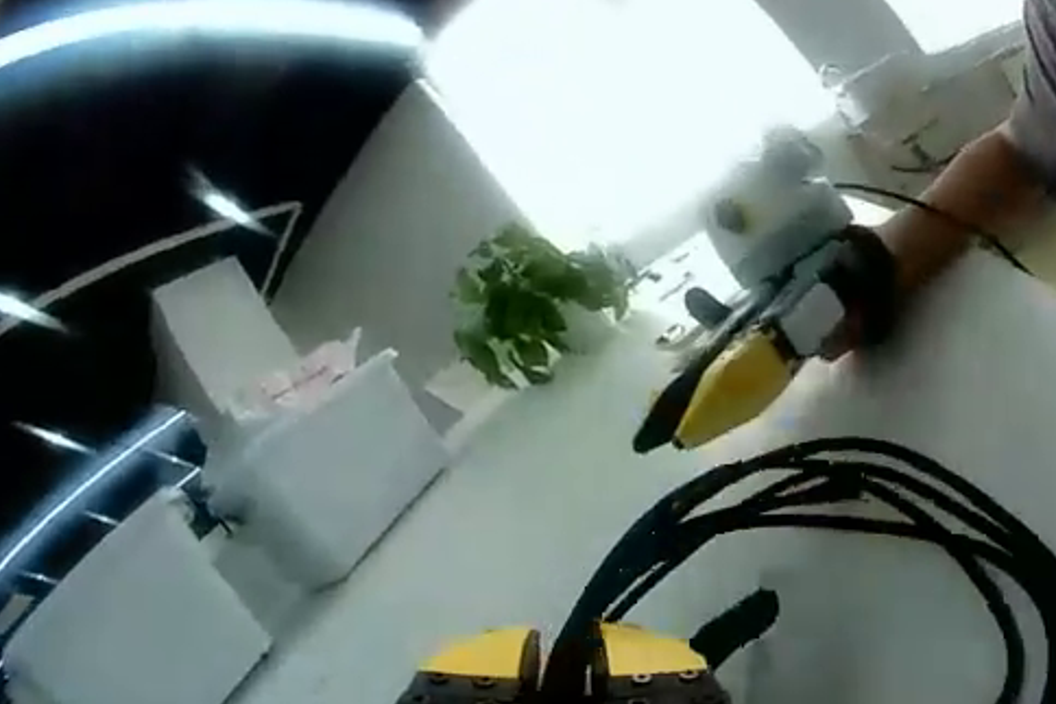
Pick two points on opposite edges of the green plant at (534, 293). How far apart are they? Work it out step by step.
Actual span ≈ 33.2 cm
Edge pixels: (463, 356), (583, 251)
Span in the image = √((583 - 463)² + (356 - 251)²) = 159 px
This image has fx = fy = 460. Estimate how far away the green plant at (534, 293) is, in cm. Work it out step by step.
Distance = focal length · actual span / span in the image = 460 · 33.2 / 159 = 96.1 cm
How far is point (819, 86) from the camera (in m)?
1.626
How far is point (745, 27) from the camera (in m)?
1.602
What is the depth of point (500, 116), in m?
2.276
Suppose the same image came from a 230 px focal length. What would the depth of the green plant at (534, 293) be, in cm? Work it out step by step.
Distance = focal length · actual span / span in the image = 230 · 33.2 / 159 = 48.0 cm
